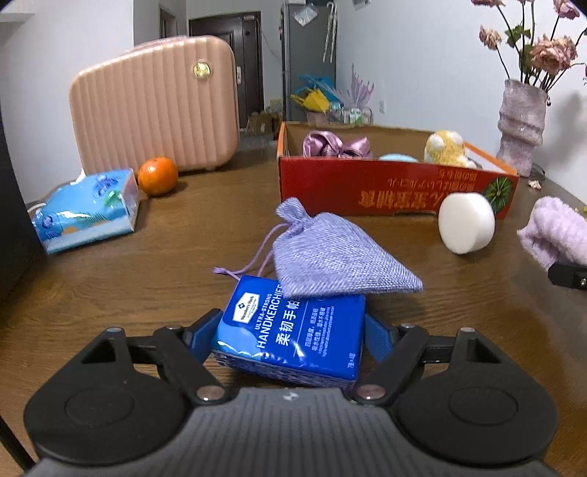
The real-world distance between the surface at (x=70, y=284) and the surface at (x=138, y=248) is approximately 90 mm.
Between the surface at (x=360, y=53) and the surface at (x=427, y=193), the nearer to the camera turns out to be the surface at (x=427, y=193).
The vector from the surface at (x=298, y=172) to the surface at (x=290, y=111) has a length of 2839 mm.
